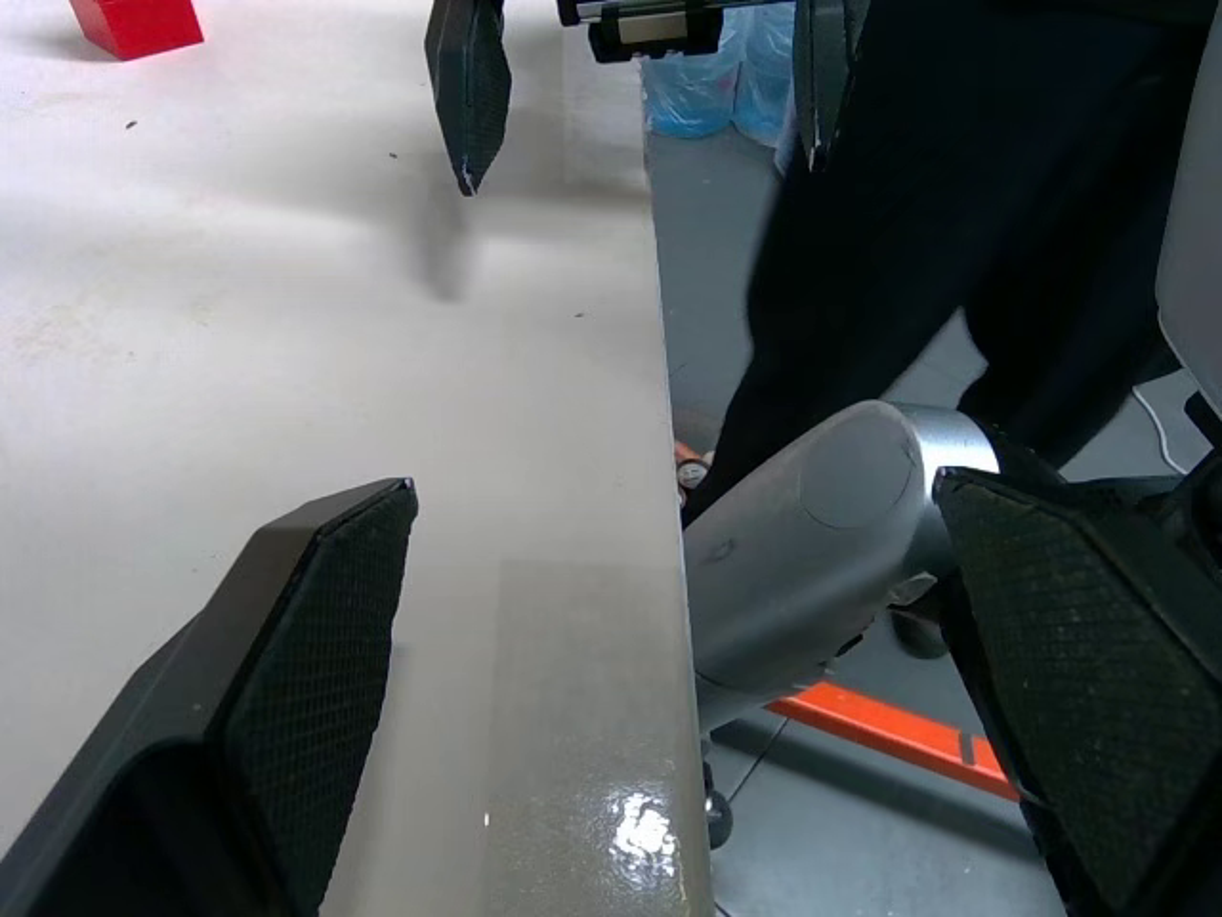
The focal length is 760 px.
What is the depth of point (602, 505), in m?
0.141
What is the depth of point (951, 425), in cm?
30.1
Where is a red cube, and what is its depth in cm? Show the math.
Location: (163, 33)
Edge pixels: (83, 29), (199, 29)
Apparent span = 199 - 83 = 116 px
Real span ≈ 3.8 cm
Depth = focal length * real span / apparent span = 760 * 3.8 / 116 = 24.9 cm
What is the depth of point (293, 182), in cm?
21.1
